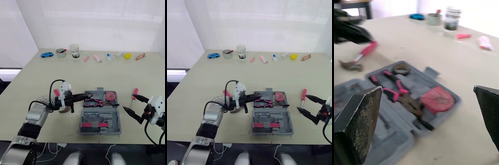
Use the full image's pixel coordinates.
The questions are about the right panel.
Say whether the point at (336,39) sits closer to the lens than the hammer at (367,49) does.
yes
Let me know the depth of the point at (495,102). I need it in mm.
74 millimetres
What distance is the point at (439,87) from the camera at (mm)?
292 millimetres
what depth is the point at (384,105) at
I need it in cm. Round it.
24 centimetres
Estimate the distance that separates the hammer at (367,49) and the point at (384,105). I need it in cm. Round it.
26 centimetres
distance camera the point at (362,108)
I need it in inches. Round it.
3 inches
